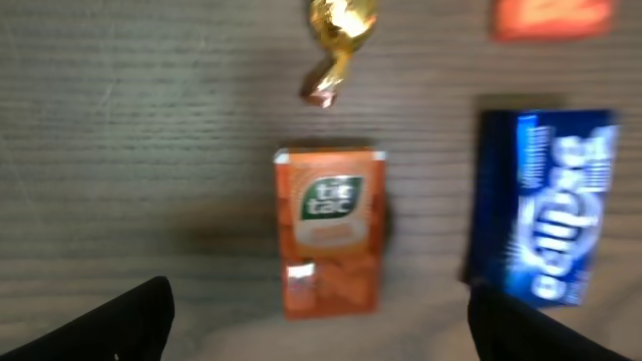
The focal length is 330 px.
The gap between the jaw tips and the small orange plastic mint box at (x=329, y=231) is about 2 centimeters.
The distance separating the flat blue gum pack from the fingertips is 8 centimeters.
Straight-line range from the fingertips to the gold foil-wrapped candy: 8 centimeters.
